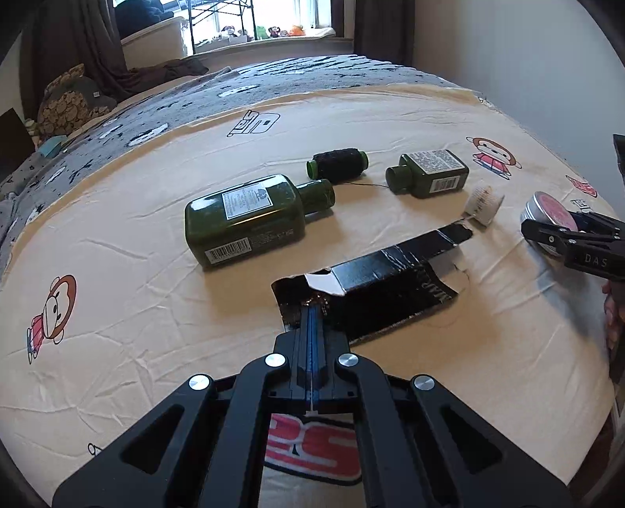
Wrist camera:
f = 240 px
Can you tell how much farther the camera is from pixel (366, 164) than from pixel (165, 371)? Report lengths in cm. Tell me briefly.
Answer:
My estimate is 9.4 cm.
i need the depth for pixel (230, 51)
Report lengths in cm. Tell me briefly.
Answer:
It's about 99.2 cm away.
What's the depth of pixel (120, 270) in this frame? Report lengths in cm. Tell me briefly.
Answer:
Looks like 16.3 cm.
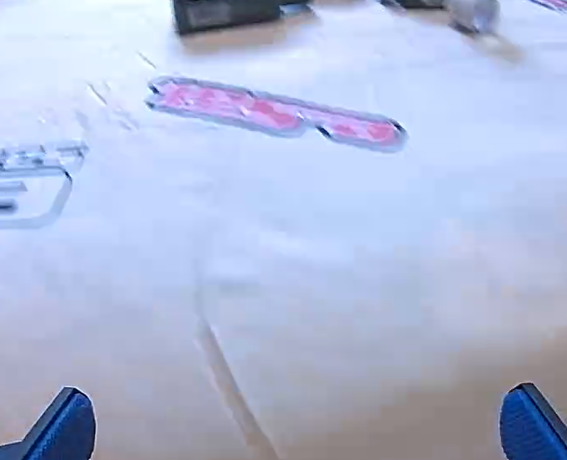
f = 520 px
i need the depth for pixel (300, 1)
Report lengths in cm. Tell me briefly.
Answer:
It's about 37.3 cm away.
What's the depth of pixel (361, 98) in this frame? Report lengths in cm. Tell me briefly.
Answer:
Looks like 27.6 cm.
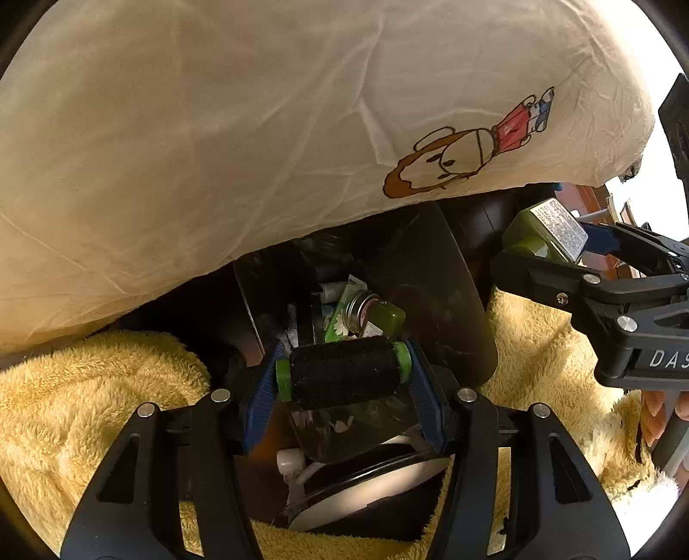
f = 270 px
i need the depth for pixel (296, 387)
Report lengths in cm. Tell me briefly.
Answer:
It's about 8.9 cm away.
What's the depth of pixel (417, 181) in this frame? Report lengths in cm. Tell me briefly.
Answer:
Looks like 15.2 cm.
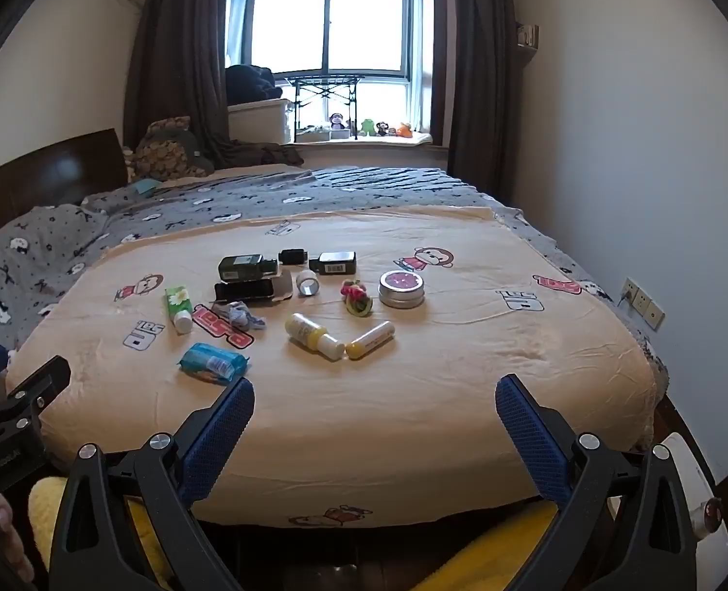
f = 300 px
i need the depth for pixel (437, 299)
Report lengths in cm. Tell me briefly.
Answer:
It's about 44.6 cm away.
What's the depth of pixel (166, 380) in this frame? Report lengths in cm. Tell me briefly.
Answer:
Looks like 30.2 cm.
